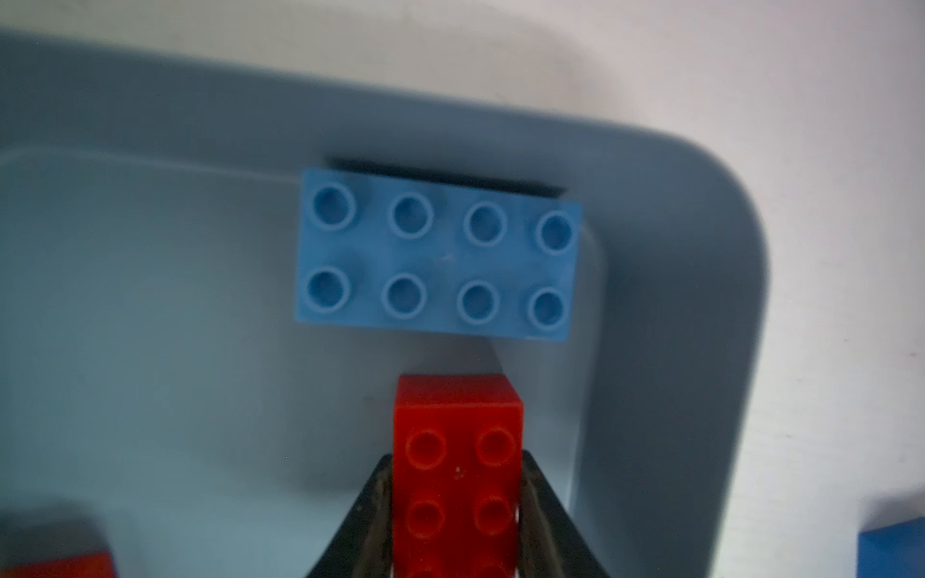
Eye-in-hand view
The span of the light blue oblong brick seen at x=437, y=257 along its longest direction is 0.062 m.
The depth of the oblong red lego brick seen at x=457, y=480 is 0.080 m.
